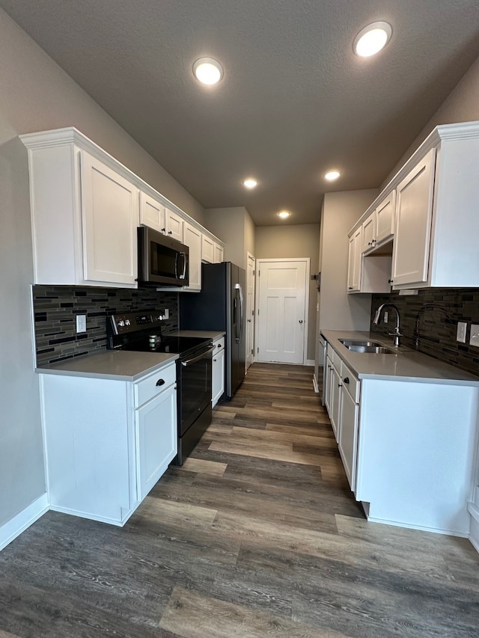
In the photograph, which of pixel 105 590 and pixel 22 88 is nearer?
pixel 105 590

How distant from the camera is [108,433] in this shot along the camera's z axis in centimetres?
151

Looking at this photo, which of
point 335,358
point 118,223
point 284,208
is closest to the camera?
point 118,223

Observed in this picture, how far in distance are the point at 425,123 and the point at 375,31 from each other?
1.07 metres

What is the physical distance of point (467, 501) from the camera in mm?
1510

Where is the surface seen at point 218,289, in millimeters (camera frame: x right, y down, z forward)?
(-260, -369, 3291)

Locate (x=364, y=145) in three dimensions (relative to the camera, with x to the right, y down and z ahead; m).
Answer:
(1.19, -1.65, 2.48)

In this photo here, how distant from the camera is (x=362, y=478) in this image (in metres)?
1.62

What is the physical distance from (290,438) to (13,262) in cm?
254

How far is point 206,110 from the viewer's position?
2025 mm

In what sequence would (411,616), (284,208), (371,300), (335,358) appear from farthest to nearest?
(284,208), (371,300), (335,358), (411,616)

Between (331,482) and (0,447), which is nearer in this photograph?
(0,447)

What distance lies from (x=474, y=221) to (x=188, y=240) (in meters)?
2.42

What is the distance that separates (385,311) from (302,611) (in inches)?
113

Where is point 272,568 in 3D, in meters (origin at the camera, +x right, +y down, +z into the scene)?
(0.17, 1.28, 1.33)

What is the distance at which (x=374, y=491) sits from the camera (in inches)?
63.6

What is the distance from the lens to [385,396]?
5.15 feet

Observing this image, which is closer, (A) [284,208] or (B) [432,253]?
(B) [432,253]

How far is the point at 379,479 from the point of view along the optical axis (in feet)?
5.28

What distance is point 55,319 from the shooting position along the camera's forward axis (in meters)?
1.67

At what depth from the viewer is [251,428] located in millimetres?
2732

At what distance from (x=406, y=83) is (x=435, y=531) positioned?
9.43 ft

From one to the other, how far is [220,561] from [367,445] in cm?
105
